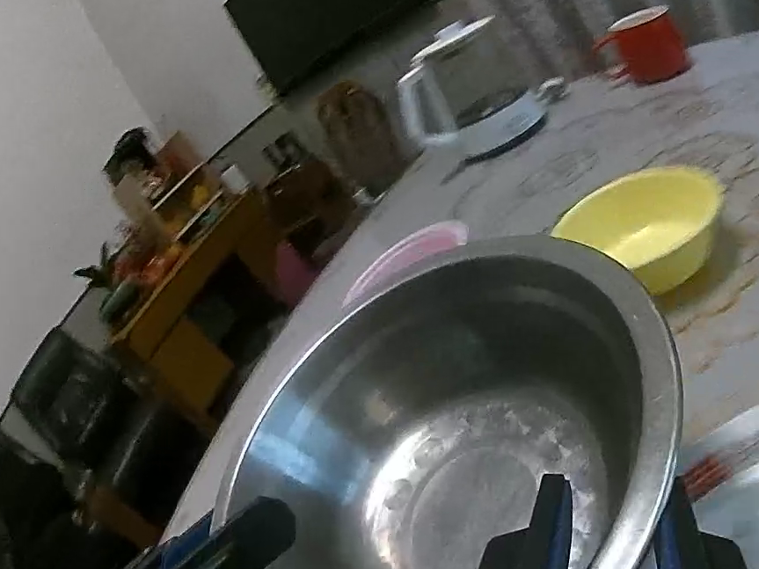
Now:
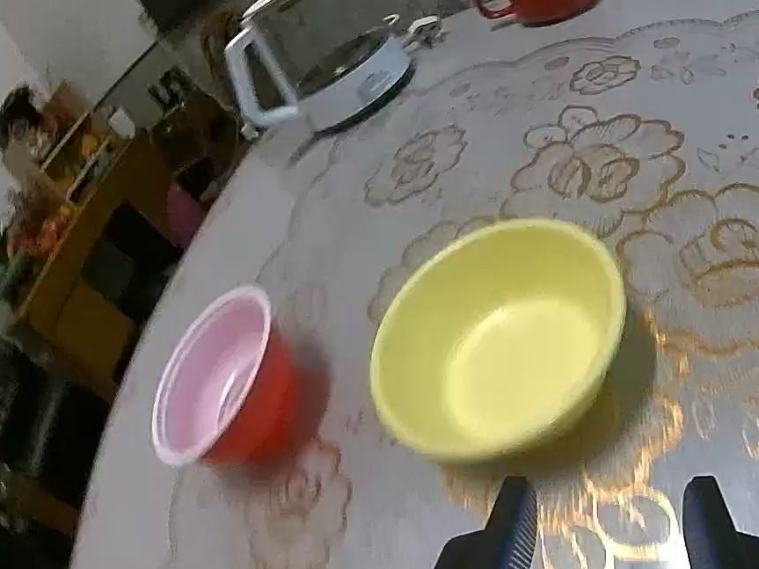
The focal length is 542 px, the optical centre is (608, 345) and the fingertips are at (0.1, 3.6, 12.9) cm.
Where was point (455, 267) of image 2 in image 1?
[604, 199]
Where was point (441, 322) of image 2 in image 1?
[597, 233]
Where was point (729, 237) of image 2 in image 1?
out of view
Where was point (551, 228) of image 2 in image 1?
[668, 175]
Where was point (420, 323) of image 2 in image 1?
[583, 229]
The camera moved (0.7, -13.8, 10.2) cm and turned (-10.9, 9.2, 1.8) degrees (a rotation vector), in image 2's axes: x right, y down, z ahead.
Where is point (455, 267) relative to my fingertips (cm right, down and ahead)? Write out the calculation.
Match in image 1: (604, 199)
Lens distortion: small
Without the rotation = (604, 199) rotated by (10.9, -9.2, -1.8) degrees = (505, 79)
Parallax in y = 79 − 267 = -188 px
Pixels from centre = 79 − 345 = -266 px
Depth = (focal length × move down − pixels from centre × move ahead) / parallax = (542 × (-13.8) − (-266) × 10.2) / (-188) = (-7479.6 − (-2713.2)) / (-188) = -4766.4 / (-188) = 25.4 cm
Right of the camera ≈ -7.4 cm
Down from the camera ≈ -3.8 cm
Offset = (right, down, depth) − fingertips = (-7.4, -3.8, 25.4) − (0.1, 3.6, 12.9) = (-7.5, -7.4, 12.5) cm
If I closed now, would that point be between the fingertips? no
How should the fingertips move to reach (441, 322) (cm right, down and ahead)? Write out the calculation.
Match in image 1: (597, 233)
Lens distortion: small
Without the rotation = (597, 233) rotated by (10.9, -9.2, -1.8) degrees = (500, 118)
Parallax in y = 118 − 322 = -204 px
Pixels from centre = 118 − 345 = -227 px
Depth = (focal length × move down − pixels from centre × move ahead) / parallax = (542 × (-13.8) − (-227) × 10.2) / (-204) = (-7479.6 − (-2315.4)) / (-204) = -5164.2 / (-204) = 25.3 cm
Right of the camera ≈ -8.1 cm
Down from the camera ≈ -1.1 cm
Offset = (right, down, depth) − fingertips = (-8.1, -1.1, 25.3) − (0.1, 3.6, 12.9) = (-8.2, -4.7, 12.4) cm
If I closed now, would that point be between the fingertips? no
